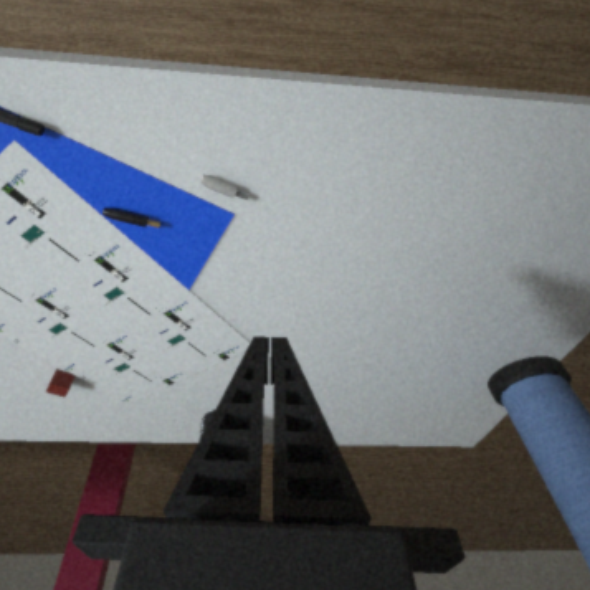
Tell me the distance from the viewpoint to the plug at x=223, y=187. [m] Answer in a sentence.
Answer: In camera coordinates, the plug at x=223, y=187 has a depth of 0.279 meters.
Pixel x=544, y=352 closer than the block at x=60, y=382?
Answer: no
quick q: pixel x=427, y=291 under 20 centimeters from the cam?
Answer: no
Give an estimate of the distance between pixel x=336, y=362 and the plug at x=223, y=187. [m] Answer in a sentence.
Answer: A string stretched from pixel x=336, y=362 to the plug at x=223, y=187 would measure 0.274 meters.
